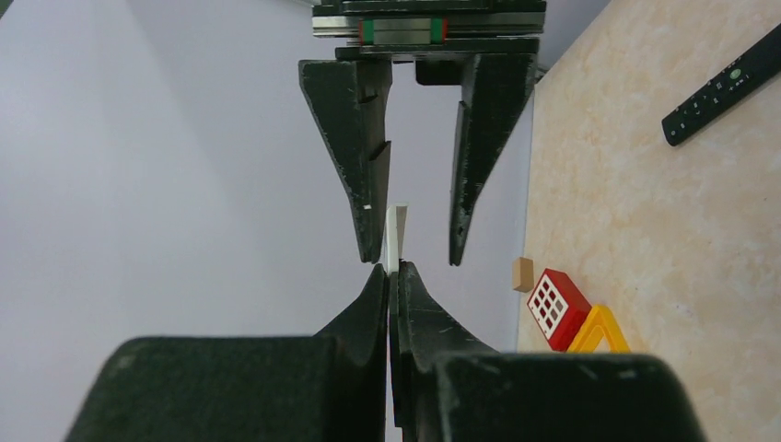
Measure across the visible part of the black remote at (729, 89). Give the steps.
True size ~ 3.5 cm
Opposite edges: (717, 74), (739, 102)
Apparent size = sqrt((739 - 717)**2 + (102 - 74)**2) = 36 px
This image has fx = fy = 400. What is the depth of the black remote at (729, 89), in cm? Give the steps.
Depth = focal length * true size / apparent size = 400 * 3.5 / 36 = 38.9 cm
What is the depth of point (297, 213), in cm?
63.9
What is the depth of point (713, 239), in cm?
35.5
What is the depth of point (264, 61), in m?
0.696
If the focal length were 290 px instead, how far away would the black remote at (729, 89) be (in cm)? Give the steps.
Depth = focal length * true size / apparent size = 290 * 3.5 / 36 = 28.2 cm
